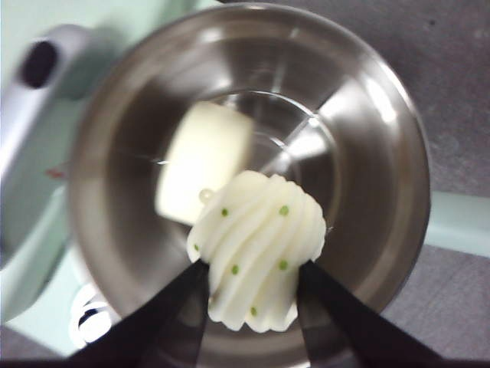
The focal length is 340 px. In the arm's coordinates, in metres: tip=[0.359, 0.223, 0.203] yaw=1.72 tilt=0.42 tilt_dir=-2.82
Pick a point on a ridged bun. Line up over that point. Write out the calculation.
Ridged bun: pixel (256, 261)
Spot straight below the gripper: (253, 265)
Error right in the image ≈ 0.002 m
Error up in the image ≈ 0.005 m
Image right, in the arm's axes = (cos(yaw), sin(yaw)) = (cos(1.72), sin(1.72)) = (-0.149, 0.989)
Image up, in the arm's axes = (-sin(yaw), cos(yaw)) = (-0.989, -0.149)
Move = error right × image right + error up × image up = 0.002 × (-0.149, 0.989) + 0.005 × (-0.989, -0.149) = (-0.005, 0.001) m
New position = tip + move = (0.359, 0.223) + (-0.005, 0.001) = (0.354, 0.224) m
Length of the move = √((-0.005)² + 0.001²) = 0.005 m
Lined up before moving (within 0.02 m)? 0.005 < 0.02, so yes
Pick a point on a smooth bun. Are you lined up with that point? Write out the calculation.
Smooth bun: pixel (203, 161)
Spot straight below the gripper: (253, 265)
Error right in the image ≈ -0.026 m
Error up in the image ≈ 0.041 m
Image right, in the arm's axes = (cos(yaw), sin(yaw)) = (cos(1.72), sin(1.72)) = (-0.149, 0.989)
Image up, in the arm's axes = (-sin(yaw), cos(yaw)) = (-0.989, -0.149)
Move = error right × image right + error up × image up = -0.026 × (-0.149, 0.989) + 0.041 × (-0.989, -0.149) = (-0.037, -0.032) m
New position = tip + move = (0.359, 0.223) + (-0.037, -0.032) = (0.322, 0.191) m
Length of the move = √((-0.037)² + (-0.032)²) = 0.049 m
Lined up (within 0.02 m)? 0.049 ≥ 0.02, so no
